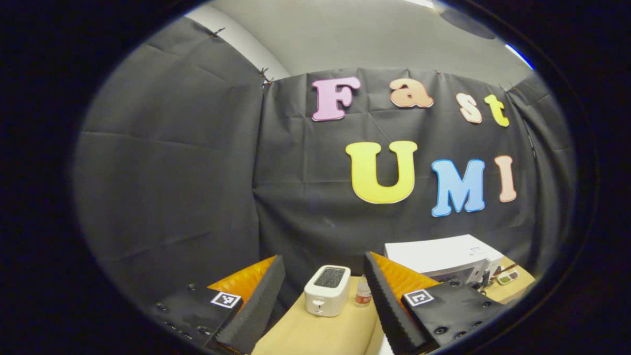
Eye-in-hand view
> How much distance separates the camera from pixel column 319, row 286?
44.7 cm
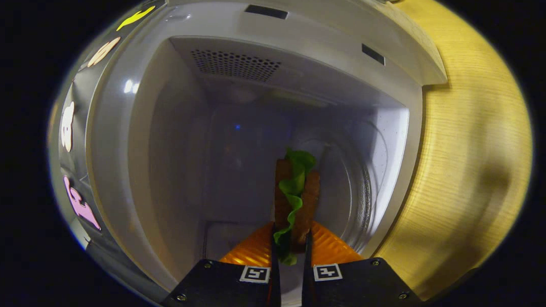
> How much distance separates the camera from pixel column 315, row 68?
6.5 cm
